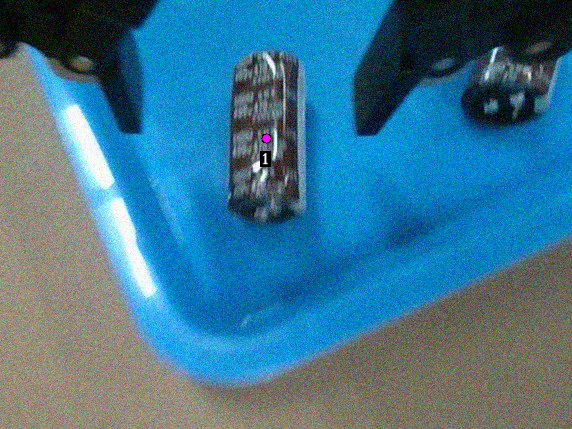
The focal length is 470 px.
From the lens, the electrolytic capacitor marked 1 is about 18 centimeters away.
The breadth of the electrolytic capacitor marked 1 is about 3 centimeters.
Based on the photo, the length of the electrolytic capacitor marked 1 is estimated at 7 centimeters.
